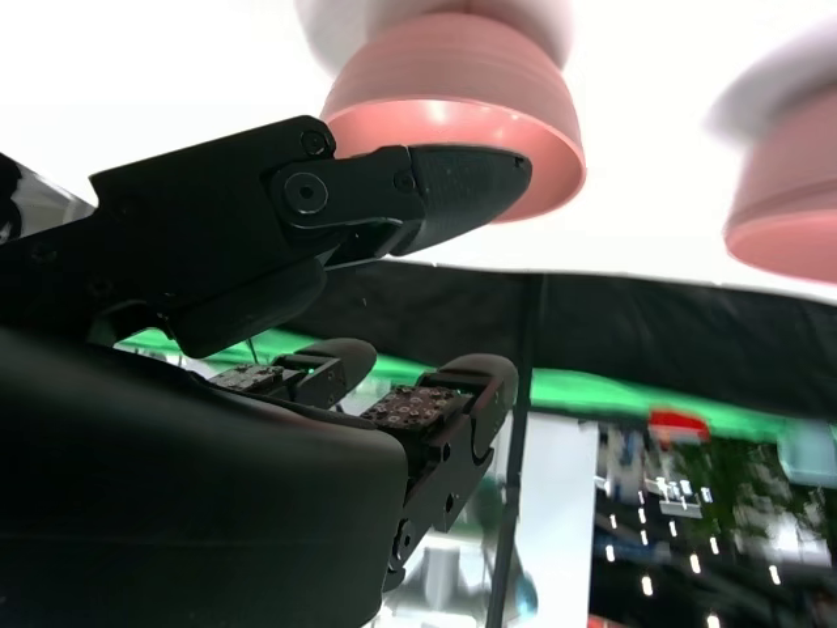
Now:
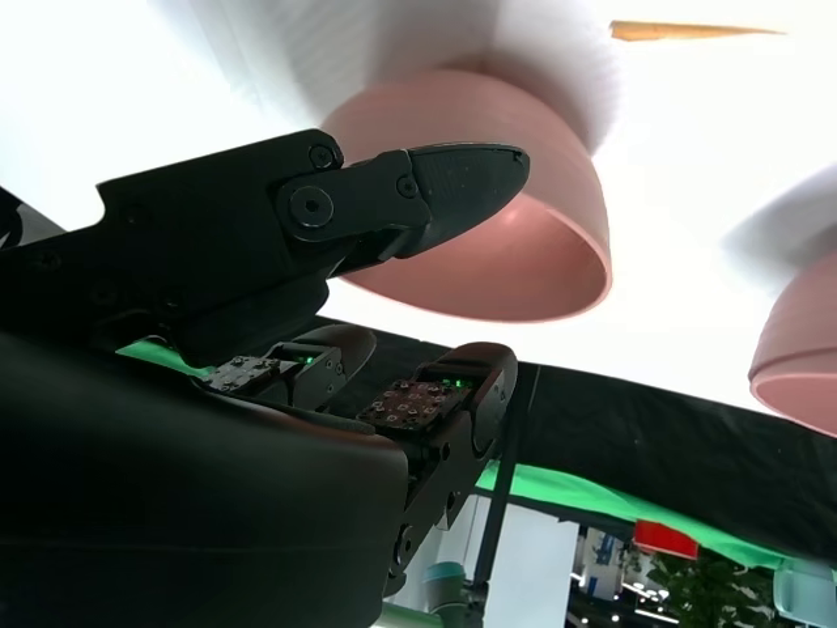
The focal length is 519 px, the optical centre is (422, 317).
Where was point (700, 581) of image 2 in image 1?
[716, 465]
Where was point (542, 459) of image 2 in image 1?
[555, 363]
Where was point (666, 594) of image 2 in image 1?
[686, 484]
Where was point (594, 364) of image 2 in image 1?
[594, 263]
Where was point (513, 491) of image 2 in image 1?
[532, 397]
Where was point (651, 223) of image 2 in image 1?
[628, 120]
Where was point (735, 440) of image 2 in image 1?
[734, 321]
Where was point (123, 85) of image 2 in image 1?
[150, 62]
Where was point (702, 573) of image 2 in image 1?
[718, 457]
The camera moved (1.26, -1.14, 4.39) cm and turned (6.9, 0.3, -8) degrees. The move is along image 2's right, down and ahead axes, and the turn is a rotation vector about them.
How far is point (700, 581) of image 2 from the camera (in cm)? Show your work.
Match in image 1: (716, 465)
Lens distortion: small
Corrected for the turn = (716, 465) rotated by (-6.9, -0.3, 8) degrees = (698, 577)
Disparity in y = 577 − 581 = -4 px, too small to triangulate
Depth by eye ≈ 284.3 cm
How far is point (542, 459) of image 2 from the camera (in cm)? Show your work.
Match in image 1: (555, 363)
Lens distortion: small
Corrected for the turn = (555, 363) rotated by (-6.9, -0.3, 8) degrees = (543, 445)
Disparity in y = 445 − 459 = -14 px
Pixels from centre = 445 − 317 = 128 px
Depth = (focal length × move down − pixels from centre × move ahead) ÷ disparity = (519 × (-1.14) − 128 × 4.39) ÷ (-14) = (-591.66 − 561.92) ÷ (-14) = -1153.58 ÷ (-14) = 82.4 cm
